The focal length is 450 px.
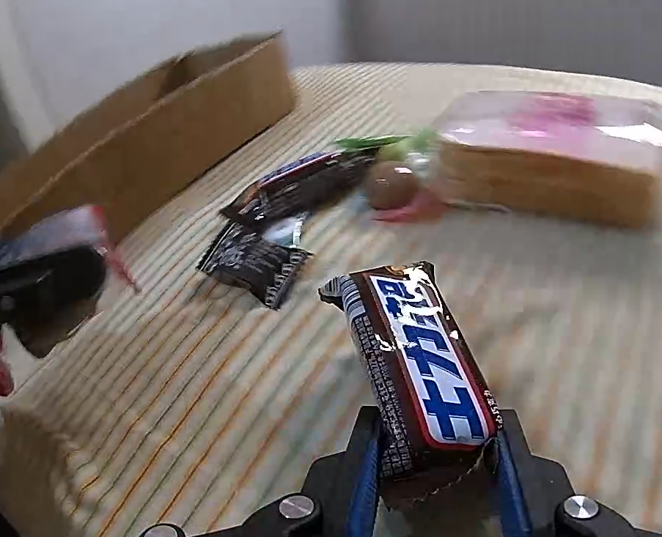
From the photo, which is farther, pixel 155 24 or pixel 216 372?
pixel 155 24

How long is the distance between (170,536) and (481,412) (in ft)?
0.238

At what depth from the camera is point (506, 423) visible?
9.7 cm

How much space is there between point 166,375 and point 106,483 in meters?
0.050

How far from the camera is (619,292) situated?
138 mm

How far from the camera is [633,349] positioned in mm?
120

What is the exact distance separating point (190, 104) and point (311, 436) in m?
0.226

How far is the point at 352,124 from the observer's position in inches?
11.89

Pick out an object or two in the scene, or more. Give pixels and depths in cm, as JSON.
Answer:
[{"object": "chocolate bar", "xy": [423, 371], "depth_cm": 10.6}]

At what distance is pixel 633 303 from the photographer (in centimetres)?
13.3

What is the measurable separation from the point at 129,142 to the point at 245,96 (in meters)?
0.096

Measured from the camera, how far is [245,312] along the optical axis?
0.183 meters

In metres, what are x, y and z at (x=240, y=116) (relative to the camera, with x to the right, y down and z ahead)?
(-0.069, -0.108, 0.310)

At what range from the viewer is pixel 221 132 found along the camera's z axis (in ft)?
0.991

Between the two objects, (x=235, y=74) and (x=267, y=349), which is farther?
(x=235, y=74)

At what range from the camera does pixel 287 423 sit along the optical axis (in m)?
0.139

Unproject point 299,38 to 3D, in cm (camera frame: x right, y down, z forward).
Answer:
(-7.1, -39.2, 70.5)

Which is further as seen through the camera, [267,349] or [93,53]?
[93,53]
